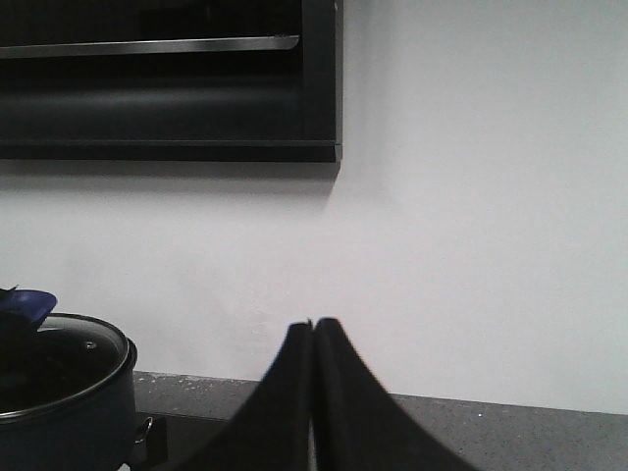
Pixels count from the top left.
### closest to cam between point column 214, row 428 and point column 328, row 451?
Point column 328, row 451

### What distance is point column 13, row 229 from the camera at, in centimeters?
67.9 cm

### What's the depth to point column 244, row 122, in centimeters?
55.7 cm

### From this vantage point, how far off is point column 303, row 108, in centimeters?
51.7 cm

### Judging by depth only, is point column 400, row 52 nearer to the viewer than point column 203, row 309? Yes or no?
Yes

